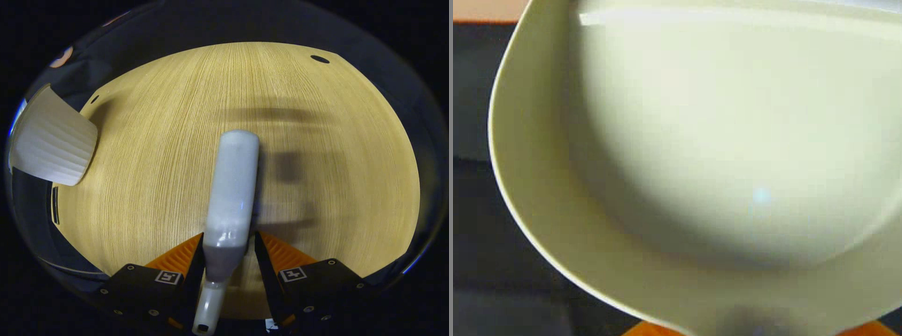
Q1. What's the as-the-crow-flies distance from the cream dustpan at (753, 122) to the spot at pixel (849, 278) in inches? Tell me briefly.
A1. 3.2 inches

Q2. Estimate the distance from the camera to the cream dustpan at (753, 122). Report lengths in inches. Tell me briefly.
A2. I'd say 5.8 inches.

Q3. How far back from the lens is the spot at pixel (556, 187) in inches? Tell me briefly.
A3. It's 5.7 inches away.

